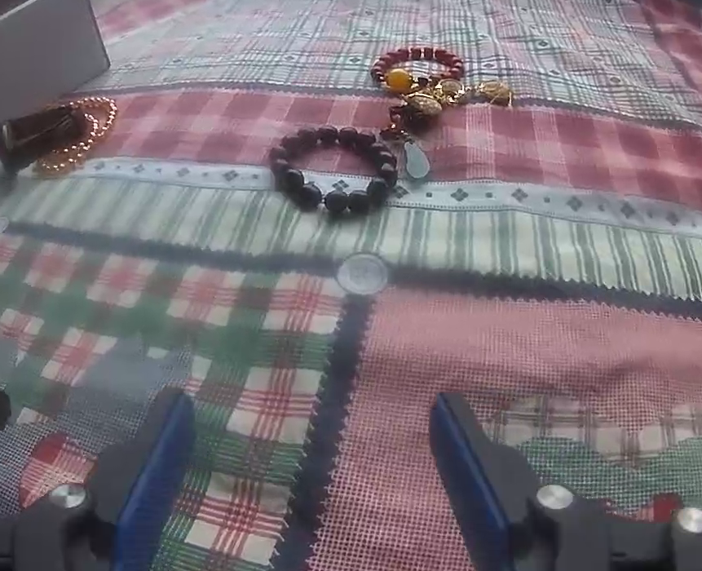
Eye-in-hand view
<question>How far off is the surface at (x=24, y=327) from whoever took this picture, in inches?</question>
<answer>8.6 inches</answer>
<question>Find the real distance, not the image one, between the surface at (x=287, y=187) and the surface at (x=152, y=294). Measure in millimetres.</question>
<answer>92 millimetres</answer>
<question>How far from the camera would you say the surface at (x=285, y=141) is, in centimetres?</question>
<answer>28.8 centimetres</answer>
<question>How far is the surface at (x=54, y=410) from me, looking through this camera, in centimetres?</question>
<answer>18.9 centimetres</answer>
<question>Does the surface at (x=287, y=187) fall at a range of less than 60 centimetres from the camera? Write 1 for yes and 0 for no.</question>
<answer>1</answer>
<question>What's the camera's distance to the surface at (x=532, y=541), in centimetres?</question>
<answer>7.3 centimetres</answer>
